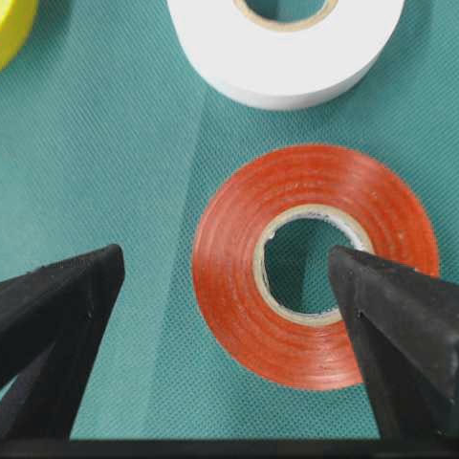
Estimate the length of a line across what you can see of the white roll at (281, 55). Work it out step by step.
True span: about 6.1 cm
Endpoints: (185, 55), (379, 55)
Apparent span = 379 - 185 = 194 px
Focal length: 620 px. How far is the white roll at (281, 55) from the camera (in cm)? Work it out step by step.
Distance = focal length * true span / apparent span = 620 * 6.1 / 194 = 19.5 cm
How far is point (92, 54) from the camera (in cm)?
21.3
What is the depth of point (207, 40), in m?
0.192
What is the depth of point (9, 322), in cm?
9.5
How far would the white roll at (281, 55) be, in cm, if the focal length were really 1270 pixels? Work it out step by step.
Distance = focal length * true span / apparent span = 1270 * 6.1 / 194 = 39.9 cm
